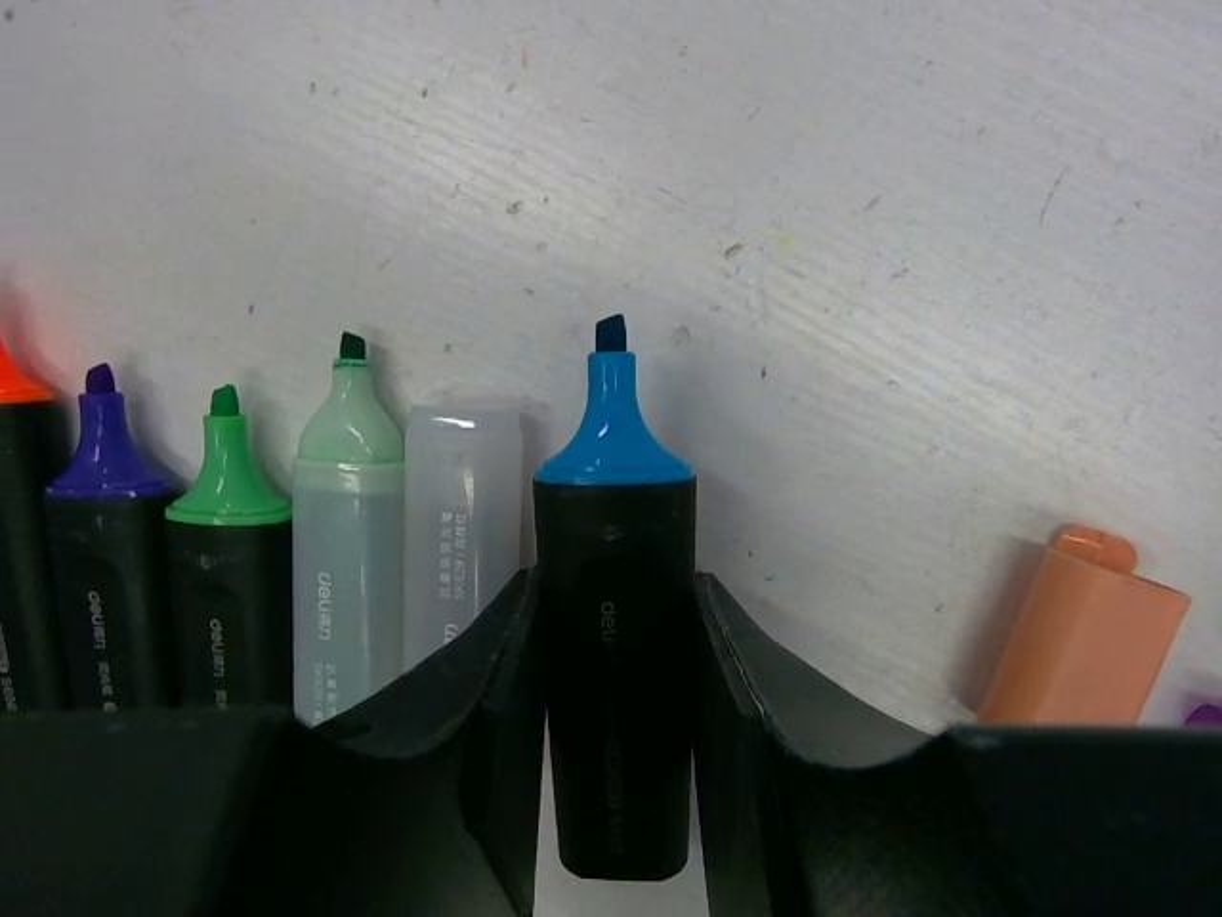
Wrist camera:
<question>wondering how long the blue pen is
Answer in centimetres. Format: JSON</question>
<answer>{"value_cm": 9.8}</answer>
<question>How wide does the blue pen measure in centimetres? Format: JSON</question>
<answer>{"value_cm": 2.7}</answer>
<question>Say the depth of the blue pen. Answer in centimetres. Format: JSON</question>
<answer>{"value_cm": 12.3}</answer>
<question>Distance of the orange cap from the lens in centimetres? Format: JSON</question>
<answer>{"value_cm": 12.7}</answer>
